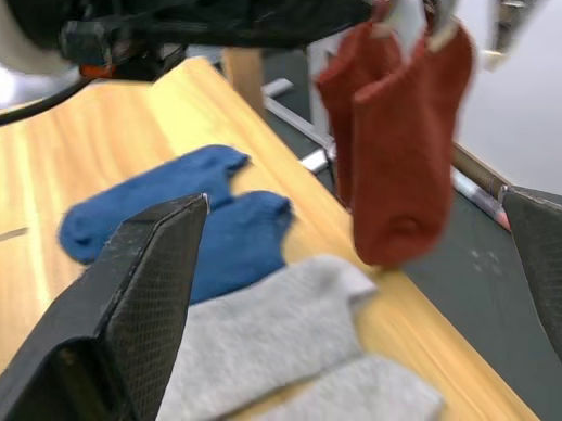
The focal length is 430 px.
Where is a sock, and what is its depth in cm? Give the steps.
Pixel: (266, 336)
Edge pixels: (238, 291), (281, 386)
Size in pixels = √((281 - 238)² + (386 - 291)²) = 104 px
Real size ≈ 7.5 cm
Depth = focal length × real size / size in pixels = 430 × 7.5 / 104 = 31.0 cm
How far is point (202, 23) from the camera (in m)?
0.132
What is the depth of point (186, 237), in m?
0.090
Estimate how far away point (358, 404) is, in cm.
26.1
